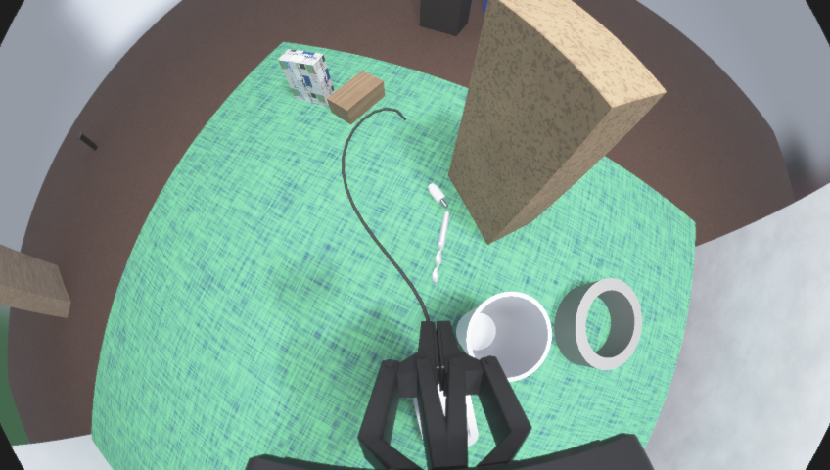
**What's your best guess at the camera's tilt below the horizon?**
73 degrees

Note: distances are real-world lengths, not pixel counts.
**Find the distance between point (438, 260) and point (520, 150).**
16.3 centimetres

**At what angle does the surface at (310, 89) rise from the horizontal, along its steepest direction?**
90 degrees

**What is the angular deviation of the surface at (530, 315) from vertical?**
5 degrees

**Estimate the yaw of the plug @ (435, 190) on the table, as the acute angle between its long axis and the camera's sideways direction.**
56 degrees

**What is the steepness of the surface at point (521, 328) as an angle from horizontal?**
85 degrees

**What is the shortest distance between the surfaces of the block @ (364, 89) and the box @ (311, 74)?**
1.4 centimetres

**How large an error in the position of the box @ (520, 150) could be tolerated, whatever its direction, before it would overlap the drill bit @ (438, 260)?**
2.3 centimetres

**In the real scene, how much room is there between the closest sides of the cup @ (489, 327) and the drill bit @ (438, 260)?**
4.7 centimetres

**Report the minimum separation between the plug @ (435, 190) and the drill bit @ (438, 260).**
0.4 centimetres

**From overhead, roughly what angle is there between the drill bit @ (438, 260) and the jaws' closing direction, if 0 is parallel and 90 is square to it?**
78 degrees

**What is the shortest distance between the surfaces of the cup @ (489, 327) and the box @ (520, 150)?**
6.5 centimetres

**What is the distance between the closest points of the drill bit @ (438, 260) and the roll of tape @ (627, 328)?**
14.9 centimetres

